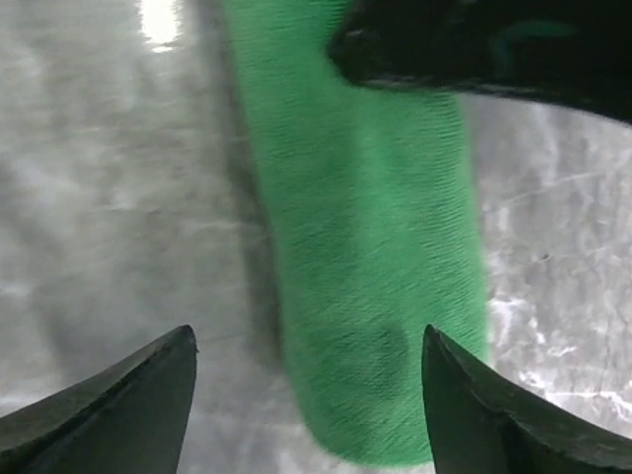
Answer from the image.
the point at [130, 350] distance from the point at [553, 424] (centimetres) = 14.1
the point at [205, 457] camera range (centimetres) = 20.5
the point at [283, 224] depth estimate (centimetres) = 16.1
